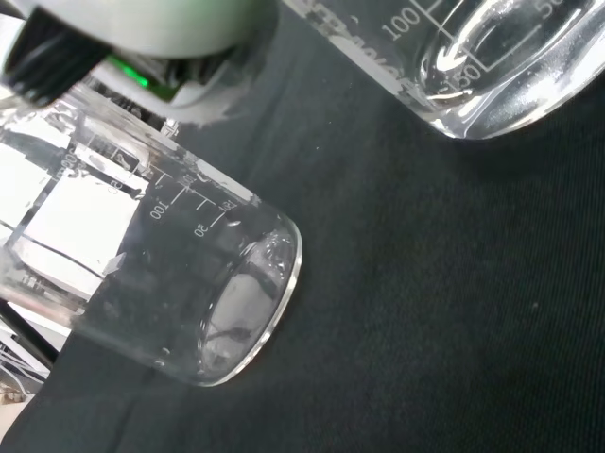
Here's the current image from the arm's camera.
What is the distance between pixel 100,240 and pixel 107,383, measured point to point? Use centimetres. Roughly 15.6 cm.
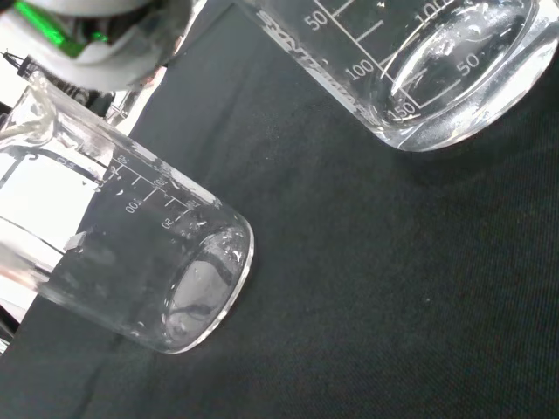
What is the distance between pixel 91,302 and pixel 106,344, measured point to point? Use centimetres. Roughly 9.7 cm.
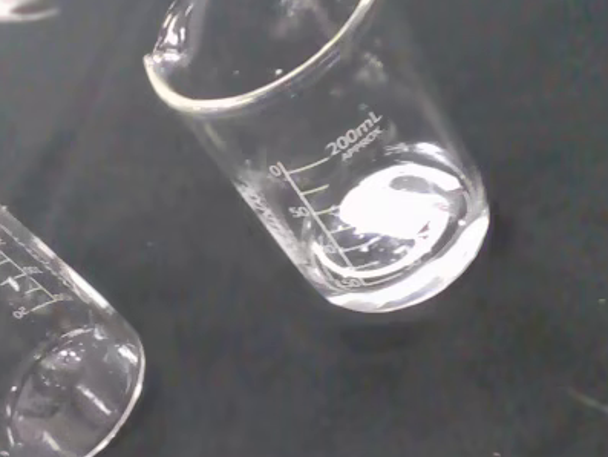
What is the distance between pixel 241,43 and pixel 604,163, measured point to point? Use centimetres. Roughly 11.3 cm.
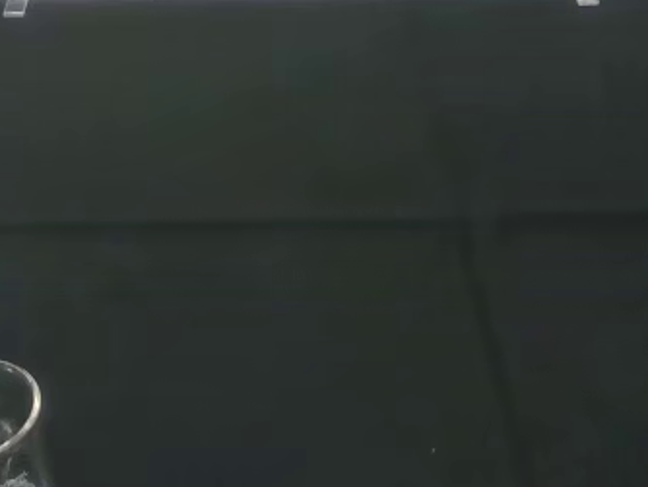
What is the distance between pixel 515,282 and pixel 456,371, measured point to point? Use centimetres. Roughly 9.5 cm.
